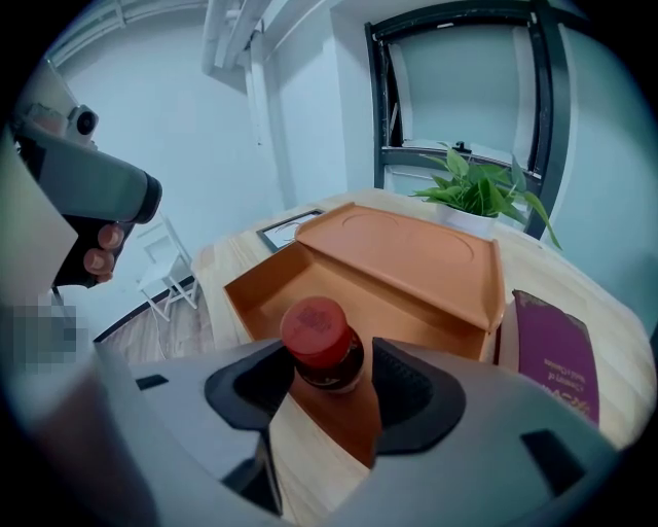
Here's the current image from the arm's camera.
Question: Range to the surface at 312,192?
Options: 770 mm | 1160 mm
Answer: 1160 mm

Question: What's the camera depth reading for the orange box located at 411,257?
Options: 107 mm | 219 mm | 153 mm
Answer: 153 mm

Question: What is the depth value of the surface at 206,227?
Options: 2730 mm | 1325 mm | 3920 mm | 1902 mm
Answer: 1325 mm

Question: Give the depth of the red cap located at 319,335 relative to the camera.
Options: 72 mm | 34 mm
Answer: 72 mm

